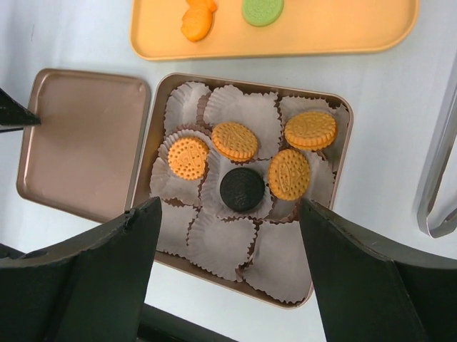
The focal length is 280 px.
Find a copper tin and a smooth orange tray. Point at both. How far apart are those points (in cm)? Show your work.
Copper tin: pixel (341, 108), depth ≈ 23.1 cm
Smooth orange tray: pixel (321, 32), depth ≈ 28.0 cm
Offset across the image ≈ 8.9 cm
Depth offset = 28.0 − 23.1 = 4.9 cm
Total distance = √(offset across the image² + depth offset²) = √(8.9² + 4.9²) = 10.2 cm
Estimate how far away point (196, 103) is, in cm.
30.3
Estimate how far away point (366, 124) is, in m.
0.267
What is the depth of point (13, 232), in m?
0.403
